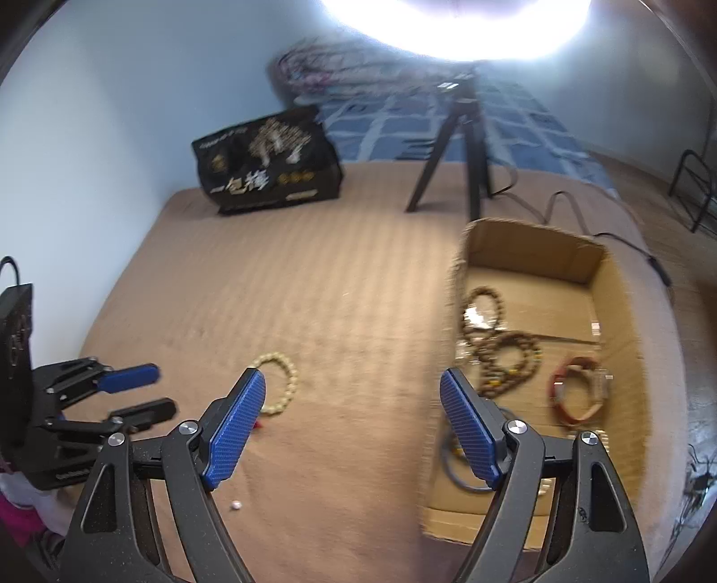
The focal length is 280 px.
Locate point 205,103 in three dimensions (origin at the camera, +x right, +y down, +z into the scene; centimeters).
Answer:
(-42.6, -56.4, 56.6)

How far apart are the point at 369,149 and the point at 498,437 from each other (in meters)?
0.577

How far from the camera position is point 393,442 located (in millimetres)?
200

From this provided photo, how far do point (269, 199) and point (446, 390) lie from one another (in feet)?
1.323

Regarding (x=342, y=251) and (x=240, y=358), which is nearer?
(x=240, y=358)

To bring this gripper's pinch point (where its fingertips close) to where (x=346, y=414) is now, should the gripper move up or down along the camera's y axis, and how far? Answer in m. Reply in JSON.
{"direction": "down", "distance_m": 0.064}

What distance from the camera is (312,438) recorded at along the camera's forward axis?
214 millimetres

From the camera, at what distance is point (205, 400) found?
25.3 cm

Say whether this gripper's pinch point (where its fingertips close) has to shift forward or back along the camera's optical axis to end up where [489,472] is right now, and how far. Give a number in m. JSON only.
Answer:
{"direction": "back", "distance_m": 0.071}

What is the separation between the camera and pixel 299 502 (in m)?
0.181

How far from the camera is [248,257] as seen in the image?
37.0 centimetres

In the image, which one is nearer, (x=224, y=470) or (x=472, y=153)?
(x=224, y=470)

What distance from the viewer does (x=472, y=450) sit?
0.073 metres

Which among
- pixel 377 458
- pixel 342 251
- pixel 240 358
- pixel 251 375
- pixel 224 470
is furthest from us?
pixel 342 251

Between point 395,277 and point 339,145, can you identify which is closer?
point 395,277

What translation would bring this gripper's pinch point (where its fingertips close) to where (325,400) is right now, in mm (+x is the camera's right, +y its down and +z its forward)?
(-25, 55, 104)

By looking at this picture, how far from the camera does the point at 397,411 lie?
21.5cm

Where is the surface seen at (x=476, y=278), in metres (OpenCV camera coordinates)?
(0.129, -0.020, 0.266)

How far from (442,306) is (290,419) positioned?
0.596 ft

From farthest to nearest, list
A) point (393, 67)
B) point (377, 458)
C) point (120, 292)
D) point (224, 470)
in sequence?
point (393, 67) → point (120, 292) → point (377, 458) → point (224, 470)

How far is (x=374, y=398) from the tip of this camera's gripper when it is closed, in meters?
0.110

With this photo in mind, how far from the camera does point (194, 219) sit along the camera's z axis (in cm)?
47.7

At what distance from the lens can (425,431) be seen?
20.0cm

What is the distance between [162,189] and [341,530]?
29.29 inches

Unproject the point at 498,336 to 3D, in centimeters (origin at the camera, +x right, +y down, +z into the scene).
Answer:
(12.8, 3.4, 21.7)

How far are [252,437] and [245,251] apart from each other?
0.857 ft

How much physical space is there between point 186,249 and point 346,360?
0.368 metres
